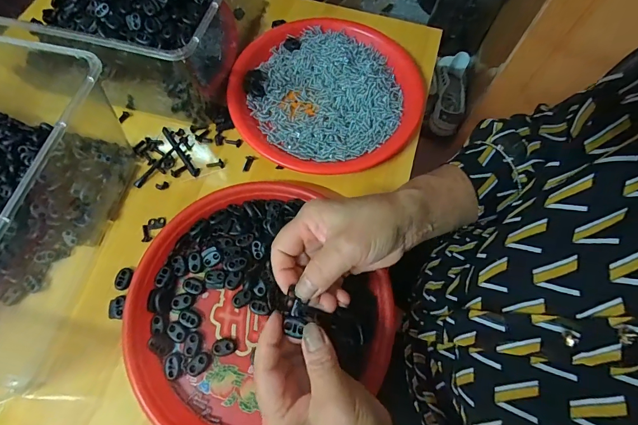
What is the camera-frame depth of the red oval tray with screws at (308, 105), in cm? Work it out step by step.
Edge pixels: (226, 96), (425, 96)
Actual span across the view ~ 24.1 cm
Span in the image = 425 - 226 = 199 px
Focal length ~ 370 px
Distance from the camera = focal length * actual span / span in the image = 370 * 24.1 / 199 = 44.8 cm
